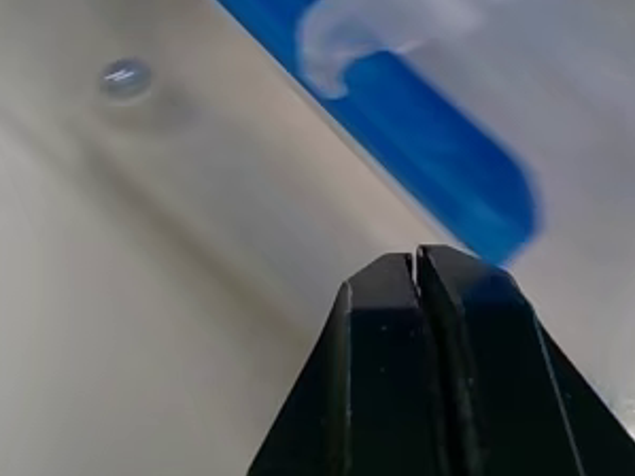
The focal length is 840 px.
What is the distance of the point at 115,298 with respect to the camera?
16.7 cm

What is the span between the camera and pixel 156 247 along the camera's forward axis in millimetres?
171

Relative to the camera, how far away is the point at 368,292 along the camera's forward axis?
0.081 m

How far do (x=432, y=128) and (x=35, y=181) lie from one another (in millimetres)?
113

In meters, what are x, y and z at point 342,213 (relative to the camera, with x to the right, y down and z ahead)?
(0.005, -0.005, 0.164)

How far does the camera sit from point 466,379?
0.067m

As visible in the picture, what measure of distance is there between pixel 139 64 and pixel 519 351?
0.492 ft

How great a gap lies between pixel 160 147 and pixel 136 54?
1.18 inches

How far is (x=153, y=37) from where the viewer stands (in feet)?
0.661

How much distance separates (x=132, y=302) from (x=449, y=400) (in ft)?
0.359

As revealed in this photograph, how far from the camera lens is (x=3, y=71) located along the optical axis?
0.207 m

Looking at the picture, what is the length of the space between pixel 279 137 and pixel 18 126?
0.064 m

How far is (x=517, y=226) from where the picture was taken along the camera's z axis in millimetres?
100

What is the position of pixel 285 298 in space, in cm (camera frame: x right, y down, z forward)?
(-0.6, 1.1, 15.8)

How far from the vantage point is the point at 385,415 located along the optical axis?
0.065 meters

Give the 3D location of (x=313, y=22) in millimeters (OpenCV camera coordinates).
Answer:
(-1, -29, 111)

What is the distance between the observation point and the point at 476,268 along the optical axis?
0.264 feet
